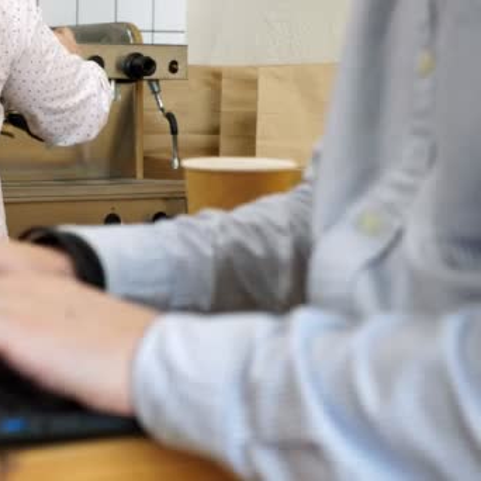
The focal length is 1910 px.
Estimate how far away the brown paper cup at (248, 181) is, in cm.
216.1
